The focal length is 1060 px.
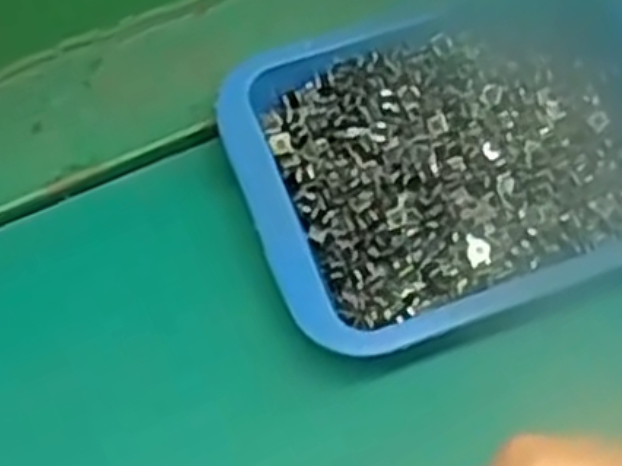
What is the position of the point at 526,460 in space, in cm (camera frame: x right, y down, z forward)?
(4.3, 4.5, 20.7)

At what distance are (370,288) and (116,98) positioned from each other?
0.117m

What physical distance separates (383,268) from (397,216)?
0.057 ft

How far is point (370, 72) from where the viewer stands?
0.372 m

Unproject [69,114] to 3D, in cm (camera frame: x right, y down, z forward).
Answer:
(-8.4, -4.1, 37.9)

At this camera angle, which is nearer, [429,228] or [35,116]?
[429,228]

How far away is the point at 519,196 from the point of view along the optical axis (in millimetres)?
347

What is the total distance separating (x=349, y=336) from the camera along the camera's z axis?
317 mm

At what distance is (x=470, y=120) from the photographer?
35.9 cm

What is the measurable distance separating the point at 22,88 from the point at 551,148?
0.188 meters

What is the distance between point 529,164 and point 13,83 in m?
0.187

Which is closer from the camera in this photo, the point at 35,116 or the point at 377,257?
the point at 377,257

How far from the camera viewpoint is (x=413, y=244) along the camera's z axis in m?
0.340

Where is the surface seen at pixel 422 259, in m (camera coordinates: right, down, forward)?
(0.036, 0.008, 0.339)

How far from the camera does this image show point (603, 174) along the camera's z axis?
13.95 inches

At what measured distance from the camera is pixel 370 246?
34.1 centimetres

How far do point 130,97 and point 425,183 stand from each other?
0.113 metres

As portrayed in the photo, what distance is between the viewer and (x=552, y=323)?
335mm

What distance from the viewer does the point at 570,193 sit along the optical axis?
350 mm

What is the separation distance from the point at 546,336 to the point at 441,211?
52 mm
